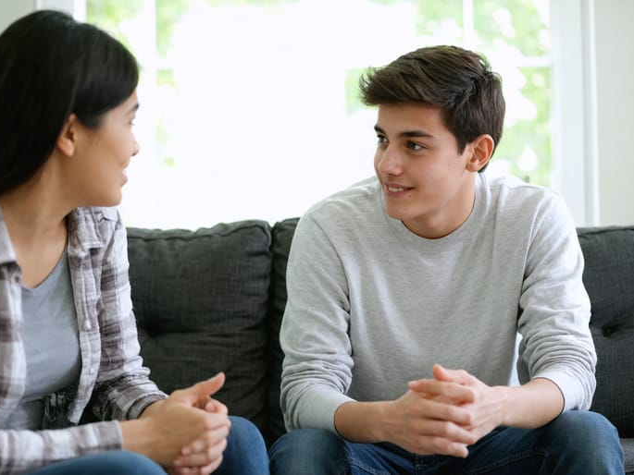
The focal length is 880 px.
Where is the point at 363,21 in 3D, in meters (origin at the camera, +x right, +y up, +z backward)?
(0.15, 0.71, -2.88)

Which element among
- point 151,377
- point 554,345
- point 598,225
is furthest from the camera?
point 598,225

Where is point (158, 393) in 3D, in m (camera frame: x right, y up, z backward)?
(-0.28, -0.27, -1.54)

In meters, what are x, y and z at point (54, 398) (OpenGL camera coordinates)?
(-0.44, -0.27, -1.47)

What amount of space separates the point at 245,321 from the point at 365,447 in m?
0.58

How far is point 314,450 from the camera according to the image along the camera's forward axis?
149 cm

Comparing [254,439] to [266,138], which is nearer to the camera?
[254,439]

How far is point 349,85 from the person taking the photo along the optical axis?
2.88 meters

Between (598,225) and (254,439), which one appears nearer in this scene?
(254,439)

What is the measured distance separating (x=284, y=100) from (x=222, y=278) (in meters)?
0.94

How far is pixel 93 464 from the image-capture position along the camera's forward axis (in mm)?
1155

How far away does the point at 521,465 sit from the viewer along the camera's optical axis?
1.58 metres

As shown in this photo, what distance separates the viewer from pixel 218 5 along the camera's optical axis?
9.52 feet

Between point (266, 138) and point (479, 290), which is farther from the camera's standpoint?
point (266, 138)

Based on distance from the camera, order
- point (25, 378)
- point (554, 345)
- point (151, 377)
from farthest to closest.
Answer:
1. point (151, 377)
2. point (554, 345)
3. point (25, 378)

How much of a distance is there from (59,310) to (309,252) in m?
0.56

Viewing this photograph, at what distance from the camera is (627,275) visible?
2.14m

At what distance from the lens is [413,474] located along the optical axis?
5.50 feet

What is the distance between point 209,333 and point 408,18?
1.34 metres

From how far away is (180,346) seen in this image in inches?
82.6

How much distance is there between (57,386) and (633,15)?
7.08 ft

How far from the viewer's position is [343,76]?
9.46 ft

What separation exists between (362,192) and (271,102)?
1.05 metres
